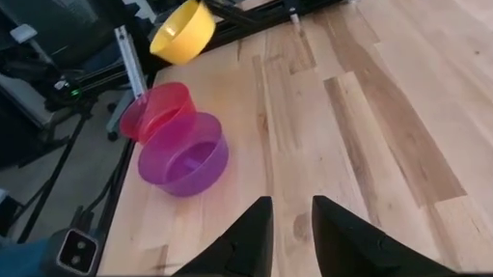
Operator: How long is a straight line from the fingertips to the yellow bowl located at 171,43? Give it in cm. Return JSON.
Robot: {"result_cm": 42.3}
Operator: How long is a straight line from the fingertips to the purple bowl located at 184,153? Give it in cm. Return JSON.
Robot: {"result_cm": 36.9}
